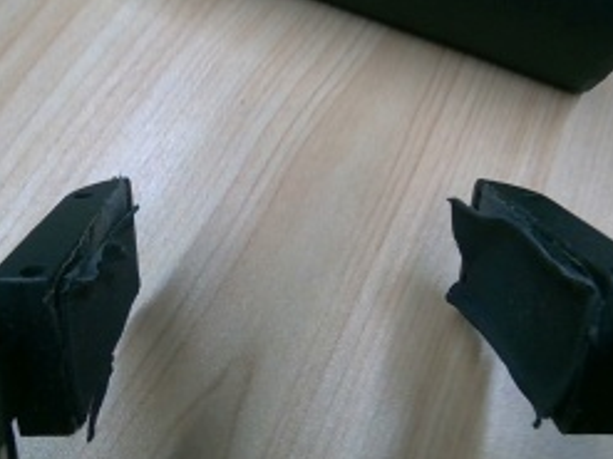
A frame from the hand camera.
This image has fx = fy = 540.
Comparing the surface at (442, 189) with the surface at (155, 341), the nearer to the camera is the surface at (155, 341).
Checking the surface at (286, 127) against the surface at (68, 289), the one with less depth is the surface at (68, 289).
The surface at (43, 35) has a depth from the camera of 5.4 inches.
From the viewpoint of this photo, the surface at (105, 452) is 3.7 inches away.
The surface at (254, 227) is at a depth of 4.6 inches.
